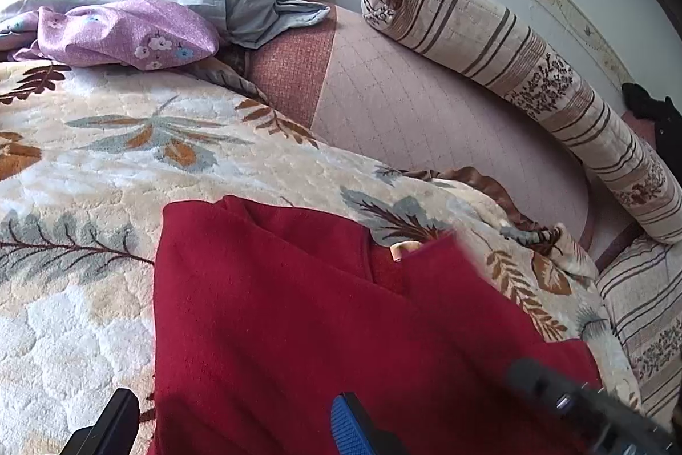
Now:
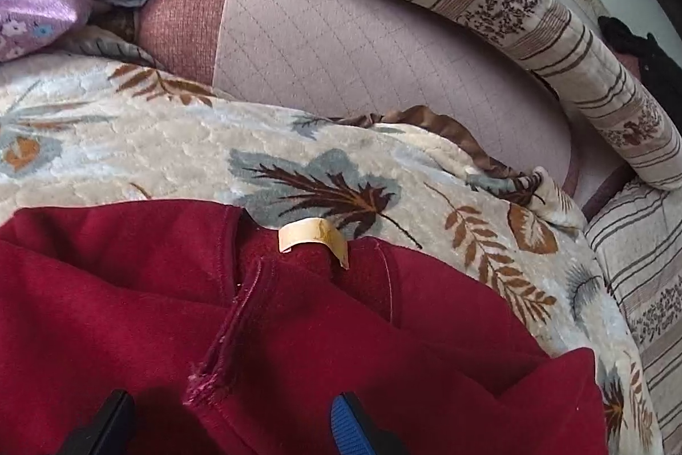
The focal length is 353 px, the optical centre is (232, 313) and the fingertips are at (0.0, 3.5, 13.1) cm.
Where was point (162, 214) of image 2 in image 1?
[324, 221]
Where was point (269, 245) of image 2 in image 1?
[386, 255]
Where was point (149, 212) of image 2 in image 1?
[315, 218]
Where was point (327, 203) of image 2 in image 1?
[410, 235]
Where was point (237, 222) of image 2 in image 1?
[368, 237]
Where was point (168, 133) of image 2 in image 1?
[293, 164]
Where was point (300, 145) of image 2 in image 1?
[386, 190]
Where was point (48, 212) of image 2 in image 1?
[246, 203]
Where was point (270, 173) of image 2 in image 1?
[370, 208]
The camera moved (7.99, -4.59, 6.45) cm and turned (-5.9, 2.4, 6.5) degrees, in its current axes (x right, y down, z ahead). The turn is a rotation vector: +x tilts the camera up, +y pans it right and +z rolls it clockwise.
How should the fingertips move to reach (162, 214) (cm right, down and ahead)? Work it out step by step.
In image 1: (324, 221)
Lens distortion: small
With the camera's turn undone = (324, 221) rotated by (5.9, -2.4, -6.5) degrees = (298, 173)
Parallax in x = 298 − 162 = 136 px
Pixels from centre = 298 − 232 = 66 px
Depth = (focal length × move right − pixels from centre × move ahead) ÷ parallax = (353 × 7.99 − 66 × 6.45) ÷ 136 = (2820.47 − 425.7) ÷ 136 = 2394.77 ÷ 136 = 17.6 cm
Right of the camera ≈ -3.6 cm
Down from the camera ≈ -5.1 cm
From the fingertips = (right, down, depth) − fingertips = (-3.6, -5.1, 17.6) − (0.0, 3.5, 13.1) = (-3.6, -8.6, 4.5) cm
Between the fingers? no
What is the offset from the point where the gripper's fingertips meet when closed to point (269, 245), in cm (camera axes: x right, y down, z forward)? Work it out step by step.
In image 1: (386, 255)
Lens distortion: too large to triangulate
Depth ≈ 17.9 cm
Right of the camera = (x − centre x) × depth ÷ focal length = (269 − 232) × 17.9 ÷ 353 = 1.9 cm
Down from the camera = (y − centre y) × depth ÷ focal length = (245 − 313) × 17.9 ÷ 353 = -3.4 cm
From the fingertips = (right, down, depth) − fingertips = (1.9, -3.4, 17.9) − (0.0, 3.5, 13.1) = (1.9, -6.9, 4.8) cm
Between the fingers? no
